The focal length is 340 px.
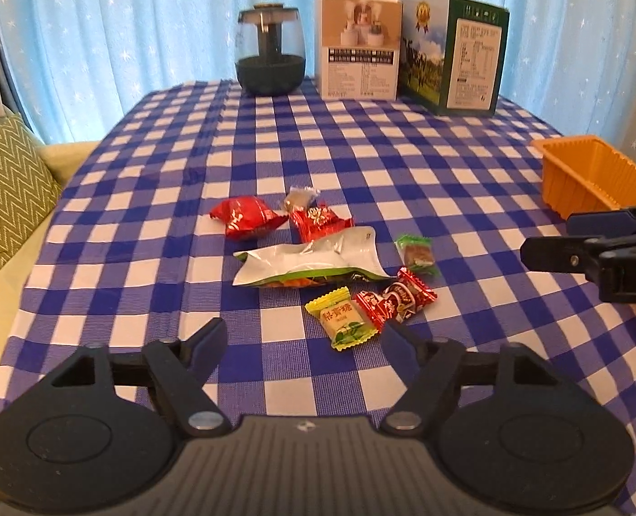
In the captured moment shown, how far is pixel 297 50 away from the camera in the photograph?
1.738 ft

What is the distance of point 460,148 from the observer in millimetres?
407

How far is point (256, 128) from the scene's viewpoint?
0.432 meters

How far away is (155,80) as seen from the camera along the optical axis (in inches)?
31.85

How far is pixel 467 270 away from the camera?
0.847 ft

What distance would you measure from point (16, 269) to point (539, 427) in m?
1.064

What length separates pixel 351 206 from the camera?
31.3 centimetres

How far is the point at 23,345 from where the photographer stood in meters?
0.183

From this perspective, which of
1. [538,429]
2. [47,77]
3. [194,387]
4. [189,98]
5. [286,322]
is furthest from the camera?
[47,77]

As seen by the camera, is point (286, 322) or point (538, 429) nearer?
point (538, 429)

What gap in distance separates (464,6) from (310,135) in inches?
12.43

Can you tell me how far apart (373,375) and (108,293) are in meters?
0.205

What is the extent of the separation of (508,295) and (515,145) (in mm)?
306

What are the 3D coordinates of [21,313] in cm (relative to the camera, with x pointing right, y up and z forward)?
(-24.9, -5.1, 20.1)

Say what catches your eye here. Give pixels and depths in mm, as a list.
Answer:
- table [359,136]: 415 mm

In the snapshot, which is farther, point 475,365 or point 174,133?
point 174,133

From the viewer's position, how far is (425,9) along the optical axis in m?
0.411

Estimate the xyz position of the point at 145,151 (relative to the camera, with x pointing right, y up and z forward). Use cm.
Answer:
(-22.6, 13.8, 38.7)
